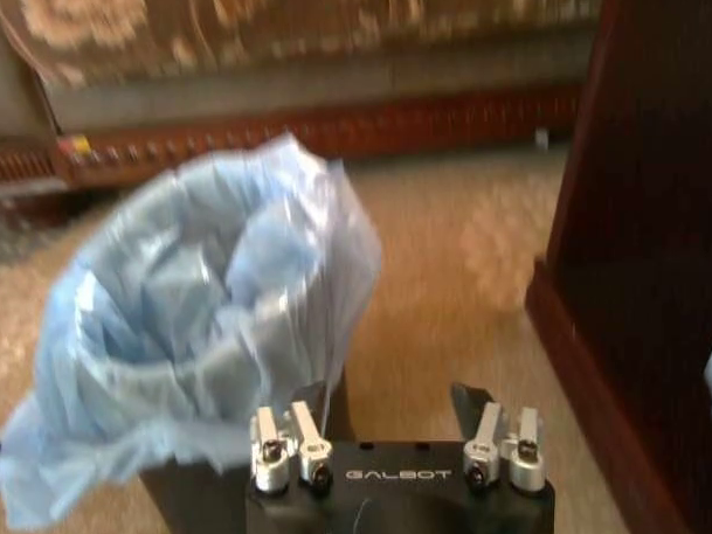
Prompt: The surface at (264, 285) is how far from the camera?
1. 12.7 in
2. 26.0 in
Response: 1

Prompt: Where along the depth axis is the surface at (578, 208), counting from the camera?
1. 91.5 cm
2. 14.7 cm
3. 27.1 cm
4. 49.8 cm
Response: 4

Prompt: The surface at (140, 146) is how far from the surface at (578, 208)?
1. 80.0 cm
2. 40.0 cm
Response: 1

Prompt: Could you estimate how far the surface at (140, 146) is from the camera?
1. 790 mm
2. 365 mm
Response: 1

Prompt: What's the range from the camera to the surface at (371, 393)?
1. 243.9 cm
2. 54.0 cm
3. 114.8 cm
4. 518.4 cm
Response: 2

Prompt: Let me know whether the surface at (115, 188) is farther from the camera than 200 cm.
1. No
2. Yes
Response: 1

